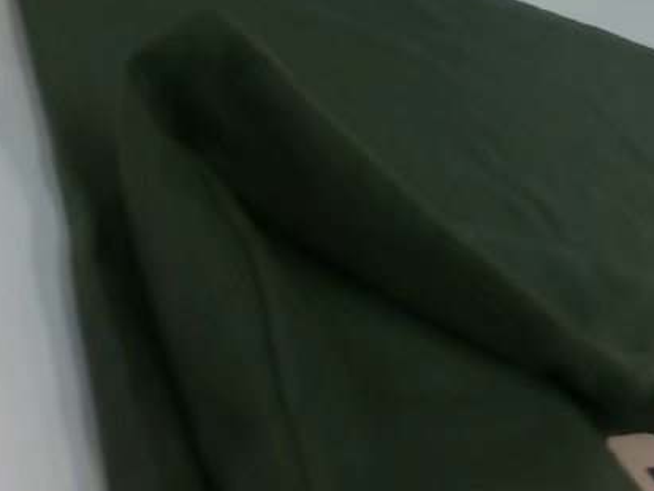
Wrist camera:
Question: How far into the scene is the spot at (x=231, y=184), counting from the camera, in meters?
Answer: 0.309 meters

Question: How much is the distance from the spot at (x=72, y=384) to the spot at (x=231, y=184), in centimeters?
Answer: 10.2 centimeters

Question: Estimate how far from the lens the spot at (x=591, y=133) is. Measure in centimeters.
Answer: 50.4 centimeters

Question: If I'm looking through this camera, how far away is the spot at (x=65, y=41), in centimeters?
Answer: 32.1 centimeters

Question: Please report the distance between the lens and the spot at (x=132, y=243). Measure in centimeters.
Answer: 26.8 centimeters

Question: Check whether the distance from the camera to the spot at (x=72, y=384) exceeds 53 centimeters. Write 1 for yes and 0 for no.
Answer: 0

